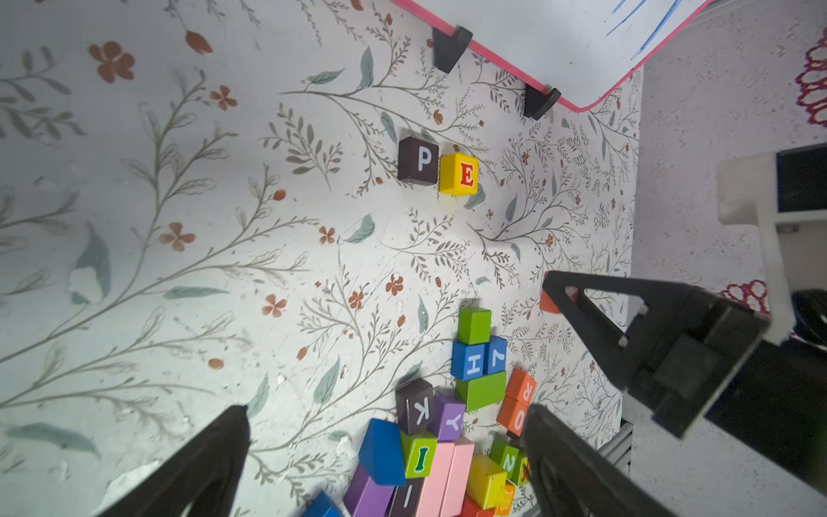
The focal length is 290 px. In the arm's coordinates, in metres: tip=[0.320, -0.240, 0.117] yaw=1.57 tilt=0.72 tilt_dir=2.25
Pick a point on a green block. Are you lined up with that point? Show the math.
Green block: at (480, 392)
Spot straight below the gripper: (299, 330)
Error right in the picture ≈ 0.168 m
Error up in the picture ≈ -0.082 m
Picture right, in the arm's axes = (cos(yaw), sin(yaw)) = (cos(1.57), sin(1.57)) = (0.001, 1.000)
Picture up, in the arm's axes = (-sin(yaw), cos(yaw)) = (-1.000, 0.001)
Move = error right × picture right + error up × picture up = 0.168 × (0.001, 1.000) + (-0.082) × (-1.000, 0.001) = (0.082, 0.168) m
New position = tip + move = (0.320, -0.240) + (0.082, 0.168) = (0.402, -0.072) m
Length of the move = √(0.082² + 0.168²) = 0.187 m
Lined up (within 0.02 m)? 0.187 ≥ 0.02, so no
